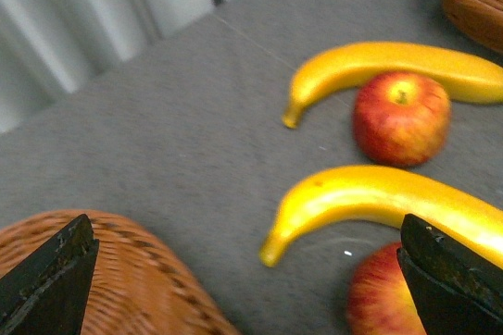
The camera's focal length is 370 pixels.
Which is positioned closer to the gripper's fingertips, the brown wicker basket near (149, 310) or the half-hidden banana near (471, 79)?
the brown wicker basket
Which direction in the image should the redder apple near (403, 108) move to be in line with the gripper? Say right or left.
left
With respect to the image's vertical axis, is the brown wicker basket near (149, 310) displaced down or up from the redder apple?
down
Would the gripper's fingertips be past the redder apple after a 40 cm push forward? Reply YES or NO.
YES
